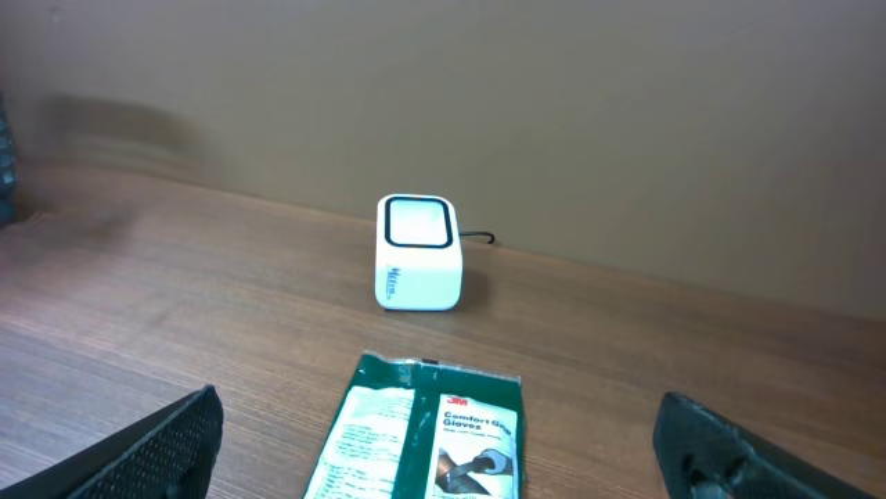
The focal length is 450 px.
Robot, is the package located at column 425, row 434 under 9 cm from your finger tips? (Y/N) N
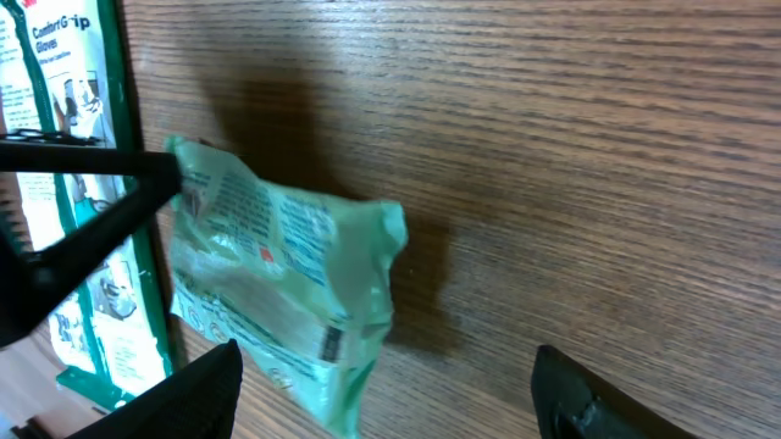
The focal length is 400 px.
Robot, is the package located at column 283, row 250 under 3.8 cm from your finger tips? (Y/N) N
